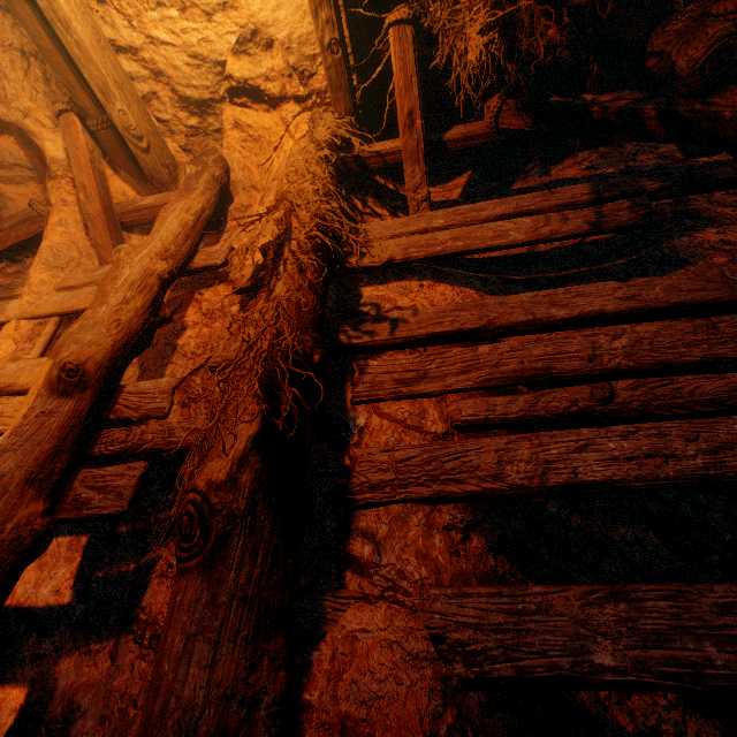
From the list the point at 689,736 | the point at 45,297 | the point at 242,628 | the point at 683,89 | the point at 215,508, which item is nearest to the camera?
the point at 242,628

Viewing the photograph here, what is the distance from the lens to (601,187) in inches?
93.7

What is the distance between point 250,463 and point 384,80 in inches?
116

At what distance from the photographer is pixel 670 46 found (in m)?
2.32

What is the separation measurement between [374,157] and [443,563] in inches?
109

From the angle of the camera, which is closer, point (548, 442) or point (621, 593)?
point (621, 593)

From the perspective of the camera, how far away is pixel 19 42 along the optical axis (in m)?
2.75

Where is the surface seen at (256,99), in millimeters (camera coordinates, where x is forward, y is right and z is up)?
(3096, -943, 2259)

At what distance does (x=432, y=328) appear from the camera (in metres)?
1.90

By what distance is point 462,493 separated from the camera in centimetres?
138

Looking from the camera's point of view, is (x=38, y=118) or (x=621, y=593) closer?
(x=621, y=593)

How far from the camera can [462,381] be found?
5.51ft

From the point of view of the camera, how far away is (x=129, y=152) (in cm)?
321

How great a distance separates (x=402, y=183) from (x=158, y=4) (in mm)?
2150

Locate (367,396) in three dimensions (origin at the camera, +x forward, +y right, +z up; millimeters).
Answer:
(1734, -3, -133)

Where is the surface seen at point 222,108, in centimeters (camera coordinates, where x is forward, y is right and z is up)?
(320, -126, 225)

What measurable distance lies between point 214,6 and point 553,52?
2.54m

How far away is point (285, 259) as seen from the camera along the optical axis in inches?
76.5

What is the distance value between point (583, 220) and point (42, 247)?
4022mm

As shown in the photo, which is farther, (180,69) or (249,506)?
(180,69)

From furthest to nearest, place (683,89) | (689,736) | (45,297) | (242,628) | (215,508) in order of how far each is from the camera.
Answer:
(45,297), (683,89), (689,736), (215,508), (242,628)

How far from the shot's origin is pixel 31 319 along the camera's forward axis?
2.77 meters

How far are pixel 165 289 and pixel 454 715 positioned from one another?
101 inches
